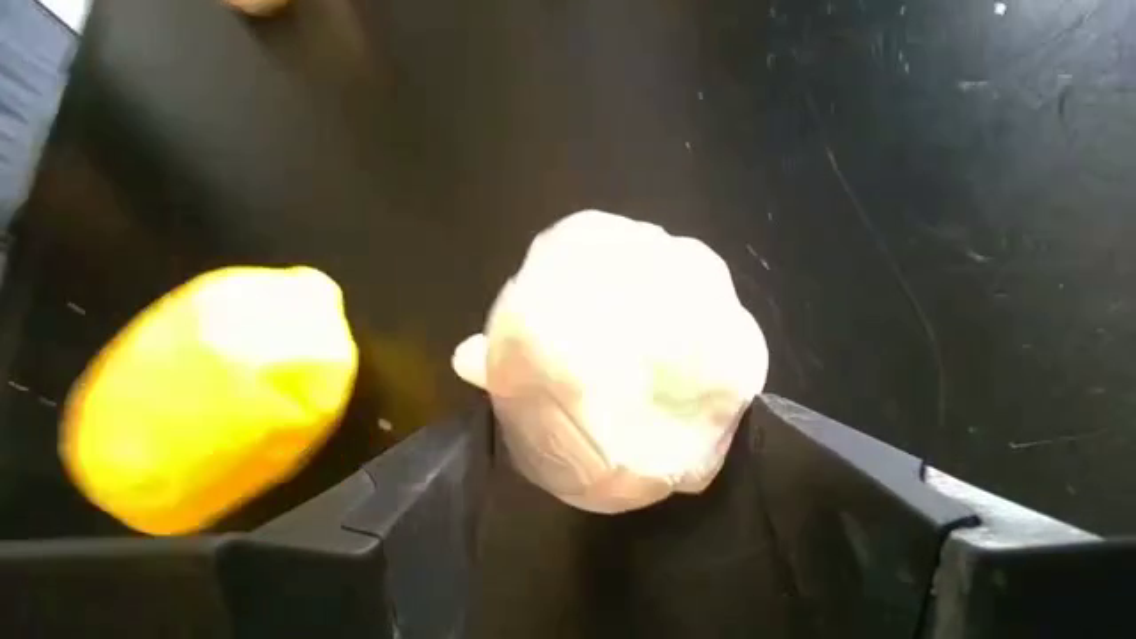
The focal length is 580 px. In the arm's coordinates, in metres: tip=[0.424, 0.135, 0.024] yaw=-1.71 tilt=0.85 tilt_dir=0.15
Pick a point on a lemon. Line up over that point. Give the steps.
Lemon: at (210, 421)
Where the gripper would land: (635, 417)
Error right in the image ~ -0.096 m
Error up in the image ~ 0.004 m
Image right, in the arm's axes = (cos(yaw), sin(yaw)) = (cos(-1.71), sin(-1.71)) = (-0.139, -0.990)
Image up, in the arm's axes = (-sin(yaw), cos(yaw)) = (0.990, -0.139)
Move = error right * image right + error up * image up = -0.096 * (-0.139, -0.990) + 0.004 * (0.990, -0.139) = (0.017, 0.094) m
New position = tip + move = (0.424, 0.135) + (0.017, 0.094) = (0.441, 0.229) m
Length of the move = sqrt(0.017**2 + 0.094**2) = 0.096 m
Lined up already (within 0.02 m)? 0.096 >= 0.02, so no
